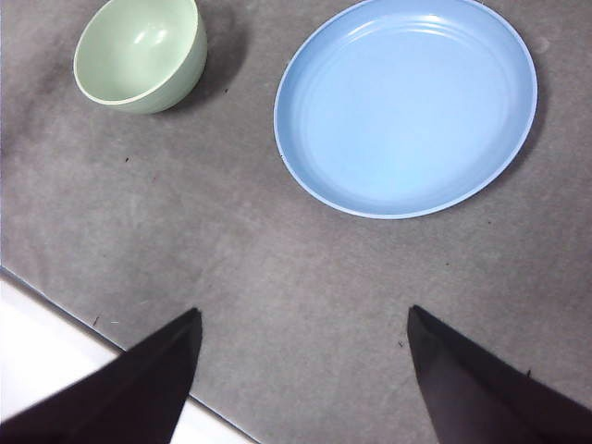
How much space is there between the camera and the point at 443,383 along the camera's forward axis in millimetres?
96

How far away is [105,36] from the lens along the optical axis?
0.437 meters

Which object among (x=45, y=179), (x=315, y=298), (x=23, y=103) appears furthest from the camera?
(x=23, y=103)

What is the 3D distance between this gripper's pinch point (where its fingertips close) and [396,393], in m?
0.200

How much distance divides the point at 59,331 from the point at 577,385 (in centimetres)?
41.5

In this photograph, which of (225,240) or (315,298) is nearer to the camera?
(315,298)

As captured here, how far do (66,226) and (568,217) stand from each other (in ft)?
1.451

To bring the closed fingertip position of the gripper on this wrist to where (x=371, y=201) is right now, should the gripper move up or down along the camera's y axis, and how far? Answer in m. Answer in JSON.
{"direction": "up", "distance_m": 0.045}

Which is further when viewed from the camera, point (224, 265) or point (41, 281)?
point (41, 281)

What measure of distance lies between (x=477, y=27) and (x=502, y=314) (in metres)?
0.226

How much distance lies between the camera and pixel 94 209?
418 millimetres

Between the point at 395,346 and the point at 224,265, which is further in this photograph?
the point at 224,265

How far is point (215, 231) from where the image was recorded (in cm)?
37.1

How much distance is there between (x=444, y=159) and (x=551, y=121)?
3.24 inches

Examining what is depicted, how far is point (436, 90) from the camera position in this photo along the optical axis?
345 mm

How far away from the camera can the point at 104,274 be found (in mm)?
391

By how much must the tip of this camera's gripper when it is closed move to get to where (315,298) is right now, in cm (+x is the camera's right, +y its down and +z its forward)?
(0.9, 3.1, 20.4)

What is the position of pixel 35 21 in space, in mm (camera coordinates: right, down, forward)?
(-350, -260, 543)

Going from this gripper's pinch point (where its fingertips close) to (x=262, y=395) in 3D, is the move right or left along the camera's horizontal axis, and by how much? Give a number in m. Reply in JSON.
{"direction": "left", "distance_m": 0.032}

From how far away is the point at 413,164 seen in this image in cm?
33.1

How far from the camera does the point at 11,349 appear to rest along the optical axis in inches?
15.60

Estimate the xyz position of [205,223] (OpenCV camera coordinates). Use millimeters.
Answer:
(-88, 2, 376)

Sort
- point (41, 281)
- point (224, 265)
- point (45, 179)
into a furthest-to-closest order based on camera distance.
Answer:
point (45, 179) → point (41, 281) → point (224, 265)

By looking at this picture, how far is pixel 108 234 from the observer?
40.3cm

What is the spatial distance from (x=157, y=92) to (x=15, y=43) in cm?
32.3

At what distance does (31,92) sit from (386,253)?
464 millimetres

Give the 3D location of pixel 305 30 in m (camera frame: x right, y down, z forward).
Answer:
(0.002, -0.185, 0.408)
